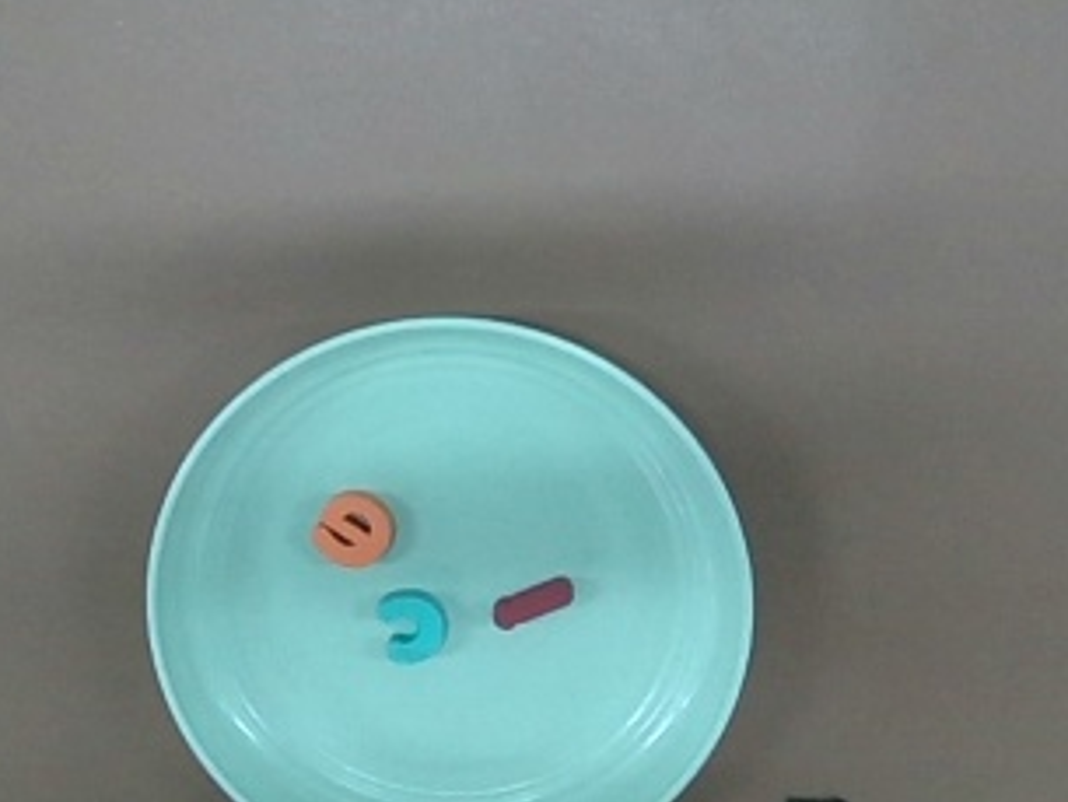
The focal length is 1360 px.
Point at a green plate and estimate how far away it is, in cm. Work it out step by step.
Location: (502, 758)
Opposite edges: (148, 604), (751, 604)
Span in pixels = 751 - 148 = 603 px
Physical span ≈ 19.6 cm
Distance = focal length × physical span / span in pixels = 1360 × 19.6 / 603 = 44.2 cm
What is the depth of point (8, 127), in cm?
44.3
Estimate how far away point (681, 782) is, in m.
0.447
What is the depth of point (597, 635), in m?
0.461
